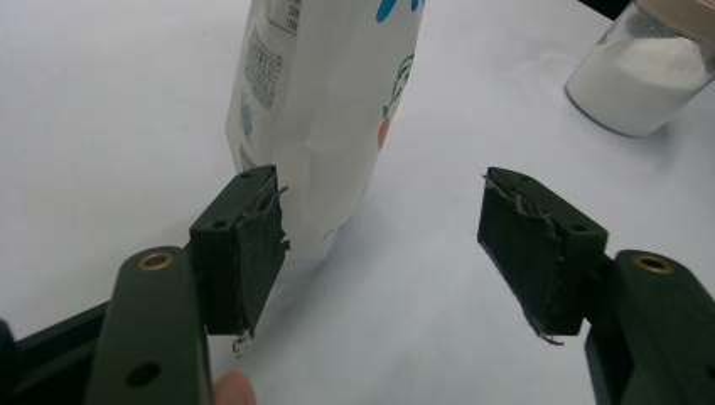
Question: Tell me how far into the scene the surface at (172, 112) sits, measured from the camera. Report lengths in centimeters.
Answer: 18 centimeters

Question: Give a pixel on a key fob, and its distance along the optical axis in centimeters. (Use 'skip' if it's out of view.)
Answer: skip

Question: Find the bag. Give the pixel, then the depth in centimeters. (Use 'skip' if it's out of view.)
Answer: (326, 108), 10 centimeters

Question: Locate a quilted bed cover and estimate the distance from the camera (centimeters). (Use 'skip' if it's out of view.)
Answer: skip

Question: Give the depth of the surface at (577, 348) relative to the camera. Report lengths in centimeters.
Answer: 15 centimeters

